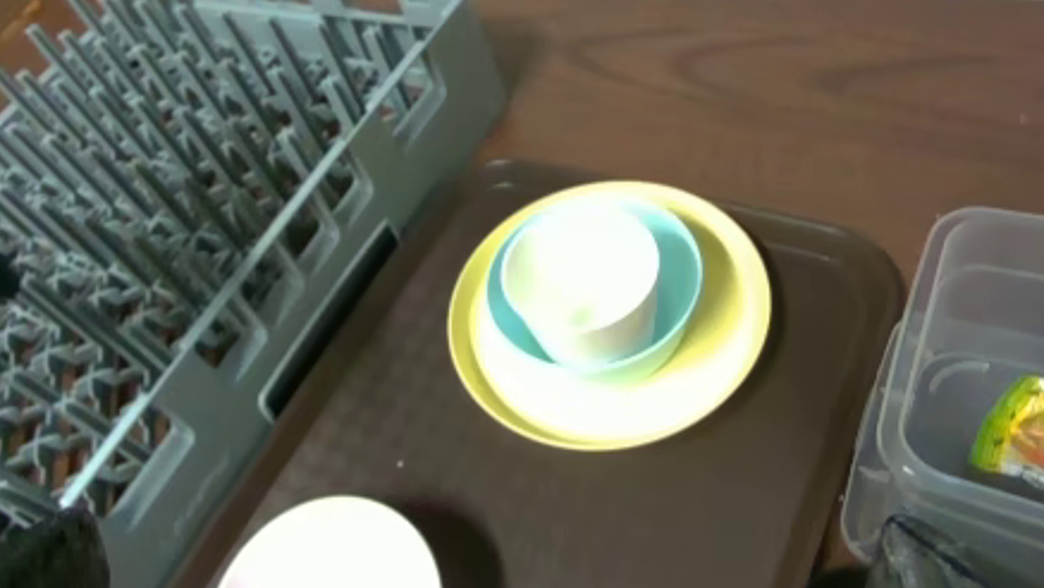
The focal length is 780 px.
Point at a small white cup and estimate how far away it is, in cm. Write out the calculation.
Position in the image: (584, 254)
Endpoints: (580, 201), (580, 366)
Span in the image = 366 − 201 = 165 px
Actual span ≈ 8.4 cm
Distance from the camera = focal length × actual span / span in the image = 780 × 8.4 / 165 = 39.7 cm
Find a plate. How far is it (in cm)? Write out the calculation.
Position in the image: (562, 409)
Endpoints: (447, 316), (770, 316)
Span in the image = 770 − 447 = 323 px
Actual span ≈ 18.5 cm
Distance from the camera = focal length × actual span / span in the image = 780 × 18.5 / 323 = 44.7 cm
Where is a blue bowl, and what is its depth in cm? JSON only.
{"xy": [679, 285], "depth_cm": 40.6}
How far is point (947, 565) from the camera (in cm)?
8.1
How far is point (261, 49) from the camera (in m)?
0.684
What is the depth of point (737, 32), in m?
0.580
